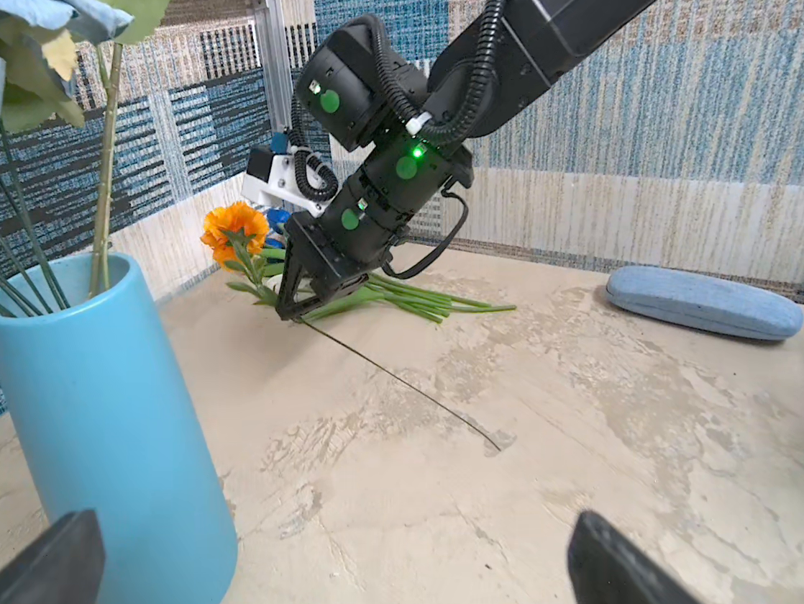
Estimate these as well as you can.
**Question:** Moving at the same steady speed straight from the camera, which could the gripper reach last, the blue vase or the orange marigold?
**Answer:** The orange marigold.

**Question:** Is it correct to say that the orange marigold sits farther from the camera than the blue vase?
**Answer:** Yes.

